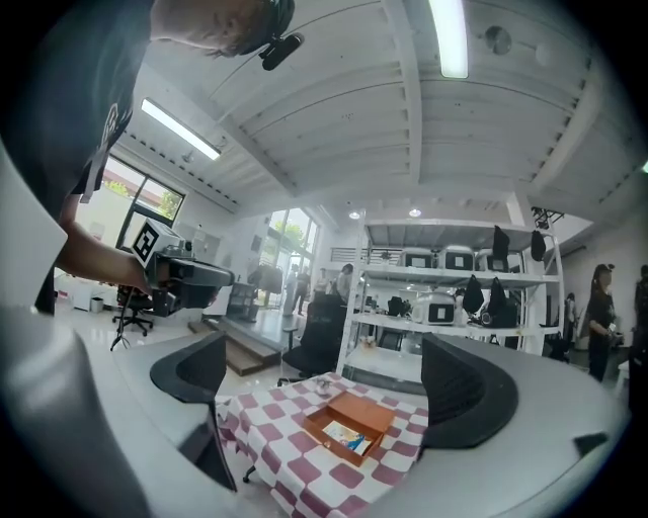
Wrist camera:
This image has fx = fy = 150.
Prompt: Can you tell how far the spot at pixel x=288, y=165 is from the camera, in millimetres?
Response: It's 2049 millimetres away.

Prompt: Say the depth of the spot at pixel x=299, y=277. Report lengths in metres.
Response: 5.032 metres from the camera.

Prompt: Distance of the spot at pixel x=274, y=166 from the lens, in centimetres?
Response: The depth is 202.9 centimetres.

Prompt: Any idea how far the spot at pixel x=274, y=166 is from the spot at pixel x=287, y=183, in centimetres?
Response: Best guess: 34.6 centimetres.

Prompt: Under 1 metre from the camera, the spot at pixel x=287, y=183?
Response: no

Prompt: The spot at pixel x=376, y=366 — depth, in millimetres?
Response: Estimated at 1014 millimetres.

